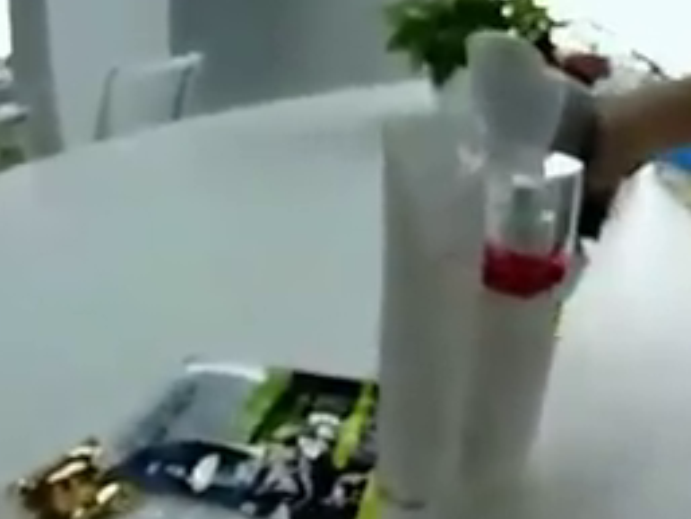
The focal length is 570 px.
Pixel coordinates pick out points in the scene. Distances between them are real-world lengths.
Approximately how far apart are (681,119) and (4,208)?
83.2 cm

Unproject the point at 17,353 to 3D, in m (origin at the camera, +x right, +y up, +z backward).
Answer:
(-0.255, -0.064, -0.386)

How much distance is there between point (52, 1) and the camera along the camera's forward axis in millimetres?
2154

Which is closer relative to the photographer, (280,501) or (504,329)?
(504,329)

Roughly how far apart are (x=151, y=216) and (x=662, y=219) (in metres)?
0.640

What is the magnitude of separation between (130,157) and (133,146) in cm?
9.0

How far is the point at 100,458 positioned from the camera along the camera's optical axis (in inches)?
11.24

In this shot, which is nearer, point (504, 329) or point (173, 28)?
point (504, 329)

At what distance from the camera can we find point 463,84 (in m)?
1.029

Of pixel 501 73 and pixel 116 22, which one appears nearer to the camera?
pixel 501 73

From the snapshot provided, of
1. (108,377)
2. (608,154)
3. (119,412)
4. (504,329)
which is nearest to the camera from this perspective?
(504,329)

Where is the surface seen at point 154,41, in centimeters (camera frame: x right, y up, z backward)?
(-96.9, 115.4, -268.8)

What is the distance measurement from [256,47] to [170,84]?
1.799 m

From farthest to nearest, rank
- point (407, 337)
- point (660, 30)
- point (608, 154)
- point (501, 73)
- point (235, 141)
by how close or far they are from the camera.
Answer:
point (660, 30)
point (235, 141)
point (608, 154)
point (501, 73)
point (407, 337)

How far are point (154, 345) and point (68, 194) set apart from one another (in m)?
0.485

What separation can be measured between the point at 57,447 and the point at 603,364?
36.5 centimetres

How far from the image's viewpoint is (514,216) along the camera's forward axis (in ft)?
0.695

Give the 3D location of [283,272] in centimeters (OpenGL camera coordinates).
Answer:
(-5.4, -1.1, -50.1)

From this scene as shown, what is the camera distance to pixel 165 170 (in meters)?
0.839

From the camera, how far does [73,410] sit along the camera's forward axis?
0.327 m

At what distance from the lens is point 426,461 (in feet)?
0.703

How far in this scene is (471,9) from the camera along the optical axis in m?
1.019

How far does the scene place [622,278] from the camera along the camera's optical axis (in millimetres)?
498
